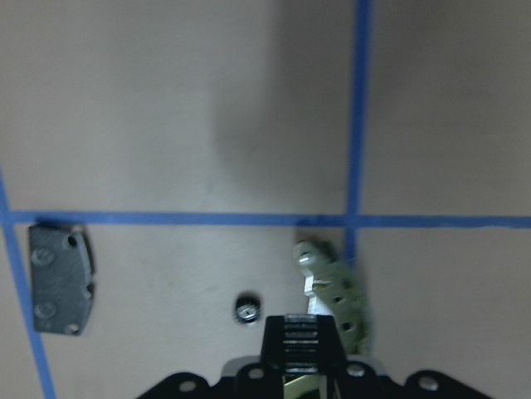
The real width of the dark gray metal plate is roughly 0.04 metres.
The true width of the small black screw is 0.02 metres.
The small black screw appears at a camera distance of 0.28 metres.
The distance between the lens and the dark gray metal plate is 0.25 metres.
